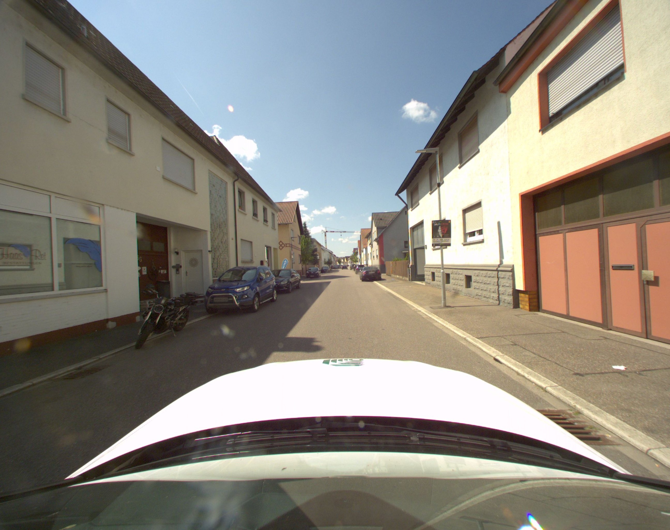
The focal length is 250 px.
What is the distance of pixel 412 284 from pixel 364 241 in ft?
136

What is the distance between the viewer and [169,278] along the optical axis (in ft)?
38.0

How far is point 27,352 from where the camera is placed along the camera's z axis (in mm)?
5003

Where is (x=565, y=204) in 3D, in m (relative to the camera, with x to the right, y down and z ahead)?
(5.16, -1.34, 5.74)

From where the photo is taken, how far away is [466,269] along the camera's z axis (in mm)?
9917

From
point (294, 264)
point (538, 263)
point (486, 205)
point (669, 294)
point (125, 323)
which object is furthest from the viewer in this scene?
point (294, 264)

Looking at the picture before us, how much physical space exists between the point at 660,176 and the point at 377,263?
113 ft

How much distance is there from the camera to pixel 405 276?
21172 millimetres

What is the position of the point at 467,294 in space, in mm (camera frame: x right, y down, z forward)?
(5052, 1222, 9886)

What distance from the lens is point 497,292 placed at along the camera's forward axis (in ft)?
25.8

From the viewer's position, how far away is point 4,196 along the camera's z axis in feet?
15.7

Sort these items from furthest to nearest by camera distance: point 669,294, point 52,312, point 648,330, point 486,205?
point 486,205 > point 52,312 > point 648,330 > point 669,294

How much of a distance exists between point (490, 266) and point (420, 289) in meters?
5.27

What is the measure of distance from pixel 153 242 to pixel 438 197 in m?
11.6

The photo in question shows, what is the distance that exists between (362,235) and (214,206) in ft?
156

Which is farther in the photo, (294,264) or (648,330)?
(294,264)

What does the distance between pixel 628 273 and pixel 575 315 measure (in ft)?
4.73

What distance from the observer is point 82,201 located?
20.2 feet

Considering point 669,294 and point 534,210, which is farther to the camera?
point 534,210

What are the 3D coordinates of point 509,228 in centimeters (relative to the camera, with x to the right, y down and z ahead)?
(492, -100, 725)

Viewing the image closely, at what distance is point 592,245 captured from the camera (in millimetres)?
5126

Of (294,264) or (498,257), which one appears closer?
(498,257)

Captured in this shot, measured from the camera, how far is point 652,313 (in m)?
4.16
